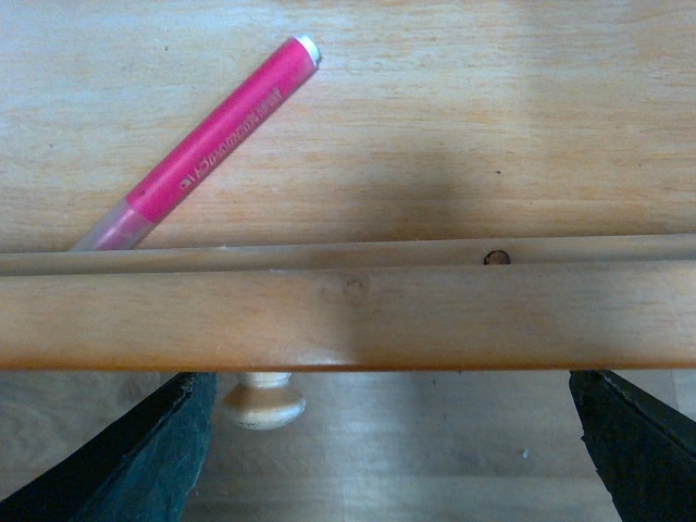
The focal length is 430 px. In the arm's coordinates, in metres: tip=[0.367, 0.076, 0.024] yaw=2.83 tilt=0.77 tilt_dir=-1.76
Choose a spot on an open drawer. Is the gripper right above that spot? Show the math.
Open drawer: at (348, 315)
Going straight down, the gripper lands at: (382, 363)
Error right in the picture ≈ -0.004 m
Error up in the picture ≈ 0.007 m
Picture right, in the arm's axes = (cos(yaw), sin(yaw)) = (cos(2.83), sin(2.83)) = (-0.952, 0.307)
Picture up, in the arm's axes = (-sin(yaw), cos(yaw)) = (-0.307, -0.952)
Move = error right × picture right + error up × picture up = -0.004 × (-0.952, 0.307) + 0.007 × (-0.307, -0.952) = (0.002, -0.008) m
New position = tip + move = (0.367, 0.076) + (0.002, -0.008) = (0.369, 0.068) m
Length of the move = √(0.002² + (-0.008)²) = 0.008 m
Lined up (within 0.02 m)? 0.008 < 0.02, so yes
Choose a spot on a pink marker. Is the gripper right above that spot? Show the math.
Pink marker: at (207, 140)
Going straight down, the gripper lands at: (382, 363)
Error right in the picture ≈ -0.061 m
Error up in the picture ≈ 0.075 m
Picture right, in the arm's axes = (cos(yaw), sin(yaw)) = (cos(2.83), sin(2.83)) = (-0.952, 0.307)
Picture up, in the arm's axes = (-sin(yaw), cos(yaw)) = (-0.307, -0.952)
Move = error right × picture right + error up × picture up = -0.061 × (-0.952, 0.307) + 0.075 × (-0.307, -0.952) = (0.035, -0.090) m
New position = tip + move = (0.367, 0.076) + (0.035, -0.090) = (0.402, -0.014) m
Length of the move = √(0.035² + (-0.090)²) = 0.097 m
Lined up (within 0.02 m)? 0.097 ≥ 0.02, so no
